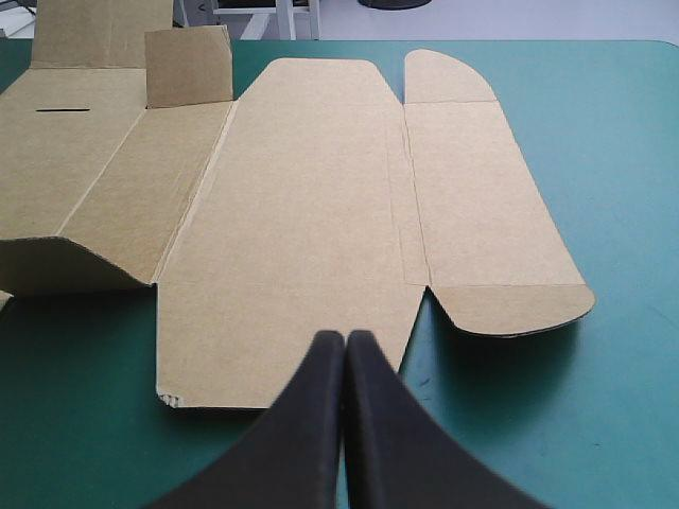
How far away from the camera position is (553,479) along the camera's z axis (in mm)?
252

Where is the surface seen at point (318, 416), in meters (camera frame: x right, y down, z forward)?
(-0.003, 0.029, 0.082)

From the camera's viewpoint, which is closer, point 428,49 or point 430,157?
point 430,157

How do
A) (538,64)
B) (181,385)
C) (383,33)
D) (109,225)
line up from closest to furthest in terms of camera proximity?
(181,385)
(109,225)
(538,64)
(383,33)

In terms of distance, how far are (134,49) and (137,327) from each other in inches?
16.77

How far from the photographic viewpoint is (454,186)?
443 mm

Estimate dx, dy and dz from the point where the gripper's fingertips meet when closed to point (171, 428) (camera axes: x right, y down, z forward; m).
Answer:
(-0.090, 0.074, 0.158)

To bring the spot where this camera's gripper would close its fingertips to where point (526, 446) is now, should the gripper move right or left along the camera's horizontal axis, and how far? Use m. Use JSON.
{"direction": "right", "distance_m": 0.093}

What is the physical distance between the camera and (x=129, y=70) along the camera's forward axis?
2.104 feet

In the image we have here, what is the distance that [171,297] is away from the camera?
34.9 cm

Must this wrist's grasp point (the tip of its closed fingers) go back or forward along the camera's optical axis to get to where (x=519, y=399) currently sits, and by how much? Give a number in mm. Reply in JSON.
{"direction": "forward", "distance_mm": 163}

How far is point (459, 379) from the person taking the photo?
0.974 feet

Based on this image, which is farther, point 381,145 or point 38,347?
point 381,145

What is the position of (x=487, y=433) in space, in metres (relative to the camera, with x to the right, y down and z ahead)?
(0.077, 0.105, 0.271)

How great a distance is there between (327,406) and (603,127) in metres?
0.511

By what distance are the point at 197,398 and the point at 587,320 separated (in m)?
0.236

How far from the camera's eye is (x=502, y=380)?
29.5 centimetres

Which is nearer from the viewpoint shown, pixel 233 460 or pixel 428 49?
pixel 233 460

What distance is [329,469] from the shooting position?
0.068 metres

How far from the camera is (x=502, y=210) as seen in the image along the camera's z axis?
1.363 feet

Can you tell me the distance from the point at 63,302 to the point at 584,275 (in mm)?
351

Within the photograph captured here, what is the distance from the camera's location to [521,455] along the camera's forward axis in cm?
26.2

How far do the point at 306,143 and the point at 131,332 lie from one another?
249 mm

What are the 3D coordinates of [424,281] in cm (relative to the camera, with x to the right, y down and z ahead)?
(5.9, 3.5, 35.7)

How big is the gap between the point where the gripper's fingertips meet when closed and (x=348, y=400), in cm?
2.3

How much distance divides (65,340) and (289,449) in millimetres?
307

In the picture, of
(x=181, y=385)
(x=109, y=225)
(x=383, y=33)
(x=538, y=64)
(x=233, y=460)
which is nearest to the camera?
(x=233, y=460)
